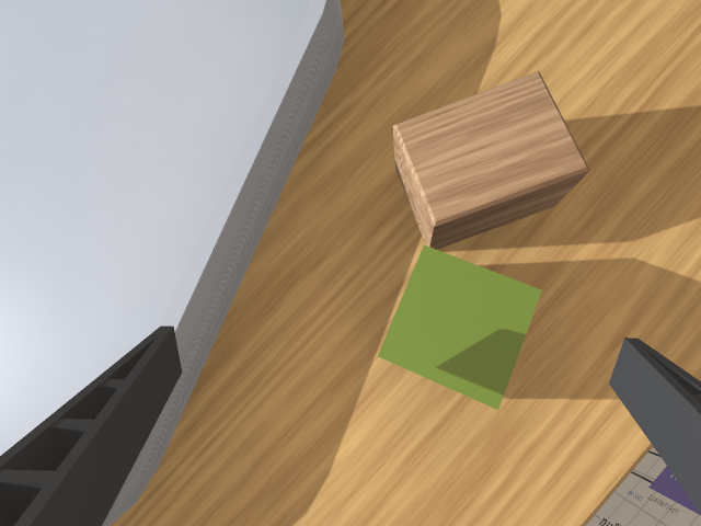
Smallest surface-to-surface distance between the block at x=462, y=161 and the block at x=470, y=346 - 0.7 cm
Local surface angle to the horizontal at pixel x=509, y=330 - 0 degrees
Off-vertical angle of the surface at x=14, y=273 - 90 degrees
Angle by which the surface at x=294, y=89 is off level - 89 degrees
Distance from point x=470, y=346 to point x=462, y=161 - 5.6 cm
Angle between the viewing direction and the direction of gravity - 14 degrees
